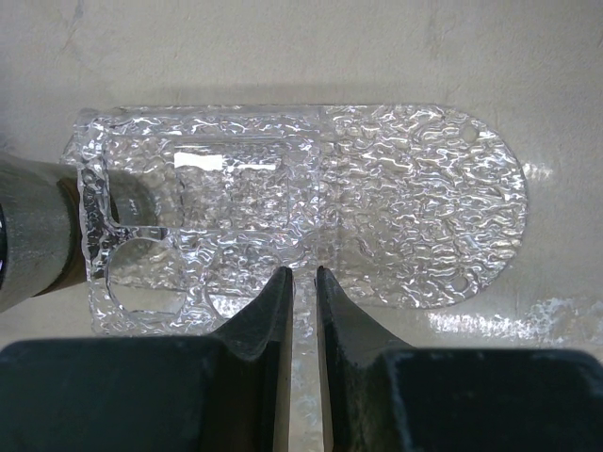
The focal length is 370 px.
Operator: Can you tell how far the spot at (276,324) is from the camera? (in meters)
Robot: approx. 0.090 m
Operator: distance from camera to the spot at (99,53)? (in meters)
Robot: approx. 0.236 m
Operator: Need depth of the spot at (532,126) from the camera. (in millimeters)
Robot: approx. 200 mm
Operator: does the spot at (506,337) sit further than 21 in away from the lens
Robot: no
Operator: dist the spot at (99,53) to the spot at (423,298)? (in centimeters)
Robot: approx. 25.6 cm
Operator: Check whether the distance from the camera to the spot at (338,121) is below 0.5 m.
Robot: yes
